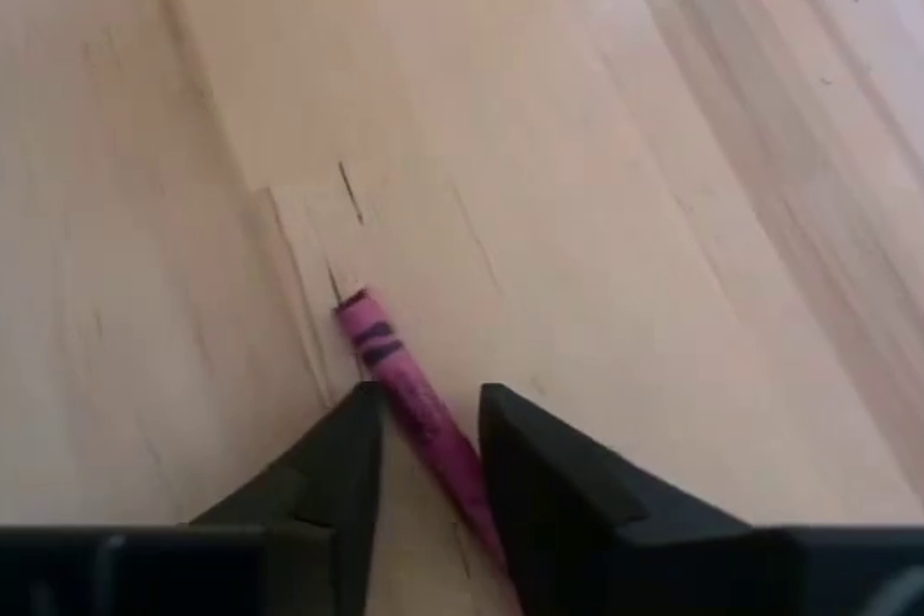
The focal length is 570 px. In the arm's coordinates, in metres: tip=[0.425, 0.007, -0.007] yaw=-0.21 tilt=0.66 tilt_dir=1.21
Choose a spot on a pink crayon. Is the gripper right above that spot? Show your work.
Pink crayon: pixel (409, 394)
Spot straight below the gripper: (438, 404)
Gap right in the picture ~ -0.006 m
Gap up in the picture ~ 0.002 m
Picture right, in the arm's axes = (cos(yaw), sin(yaw)) = (cos(-0.21), sin(-0.21)) = (0.978, -0.208)
Picture up, in the arm's axes = (-sin(yaw), cos(yaw)) = (0.208, 0.978)
Move = gap right * picture right + gap up * picture up = -0.006 * (0.978, -0.208) + 0.002 * (0.208, 0.978) = (-0.005, 0.003) m
Goal = tip + move = (0.425, 0.007) + (-0.005, 0.003) = (0.420, 0.010) m
Distance to move = sqrt((-0.005)**2 + 0.003**2) = 0.006 m
Lined up (within 0.02 m)? 0.006 < 0.02, so yes
